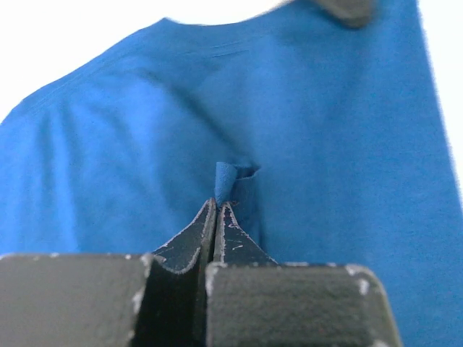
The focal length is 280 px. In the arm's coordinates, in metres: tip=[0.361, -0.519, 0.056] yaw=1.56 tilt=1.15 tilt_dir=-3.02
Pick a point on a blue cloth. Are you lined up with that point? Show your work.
Blue cloth: at (315, 111)
Spot straight below the gripper: (234, 215)
Offset right in the picture: about 0.052 m
Offset up in the picture: about 0.065 m
Picture right, in the arm's axes = (cos(yaw), sin(yaw)) = (cos(1.56), sin(1.56)) = (0.011, 1.000)
Picture up, in the arm's axes = (-sin(yaw), cos(yaw)) = (-1.000, 0.011)
Move = offset right * picture right + offset up * picture up = 0.052 * (0.011, 1.000) + 0.065 * (-1.000, 0.011) = (-0.064, 0.053) m
Goal = tip + move = (0.361, -0.519) + (-0.064, 0.053) = (0.297, -0.466) m
Distance to move = sqrt((-0.064)^2 + 0.053^2) = 0.083 m
Lined up (within 0.02 m)? 0.083 >= 0.02, so no
